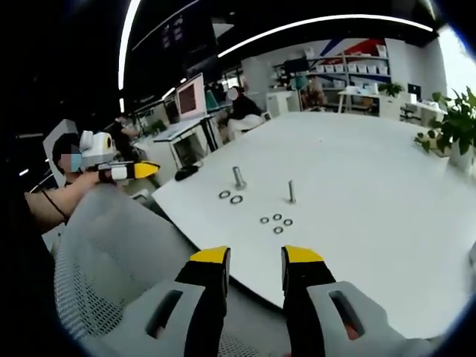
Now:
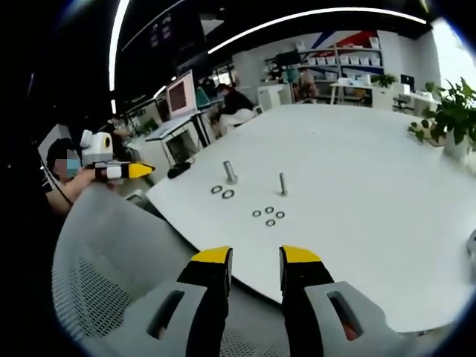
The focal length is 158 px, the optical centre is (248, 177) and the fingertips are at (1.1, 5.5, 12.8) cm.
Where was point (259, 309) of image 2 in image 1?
[260, 315]
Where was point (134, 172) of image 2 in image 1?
[140, 172]
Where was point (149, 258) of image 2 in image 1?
[154, 259]
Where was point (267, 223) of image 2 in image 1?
[275, 231]
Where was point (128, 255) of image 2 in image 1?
[132, 255]
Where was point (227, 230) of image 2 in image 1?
[233, 236]
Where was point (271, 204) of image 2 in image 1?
[279, 211]
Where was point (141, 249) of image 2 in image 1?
[146, 250]
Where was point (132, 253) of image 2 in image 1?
[137, 254]
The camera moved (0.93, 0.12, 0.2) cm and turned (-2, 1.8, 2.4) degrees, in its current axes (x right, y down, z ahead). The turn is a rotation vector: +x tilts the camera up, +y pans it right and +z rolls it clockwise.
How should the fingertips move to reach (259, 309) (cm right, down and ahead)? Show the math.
Match in image 1: (260, 315)
Lens distortion: too large to triangulate
Estimated depth ≈ 17.8 cm
Right of the camera ≈ 1.6 cm
Down from the camera ≈ 20.3 cm
From the fingertips = (right, down, depth) − fingertips = (1.6, 20.3, 17.8) − (1.1, 5.5, 12.8) = (0.5, 14.8, 5.0) cm
Would closing now pinch that exact spot? no
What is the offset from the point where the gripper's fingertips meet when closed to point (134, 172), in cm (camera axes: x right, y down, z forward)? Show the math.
Match in image 1: (140, 172)
Lens distortion: too large to triangulate
Estimated depth ≈ 24.3 cm
Right of the camera ≈ -21.9 cm
Down from the camera ≈ -1.1 cm
From the fingertips = (right, down, depth) − fingertips = (-21.9, -1.1, 24.3) − (1.1, 5.5, 12.8) = (-23.0, -6.6, 11.5) cm
Would closing now pinch that exact spot? no
